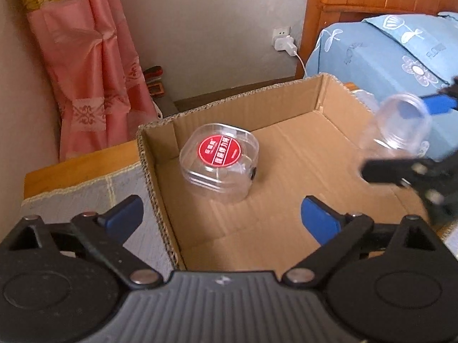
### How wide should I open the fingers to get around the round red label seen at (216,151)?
4.2 centimetres

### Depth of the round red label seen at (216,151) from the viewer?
25.9 centimetres

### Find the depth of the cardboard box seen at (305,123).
34.2 centimetres

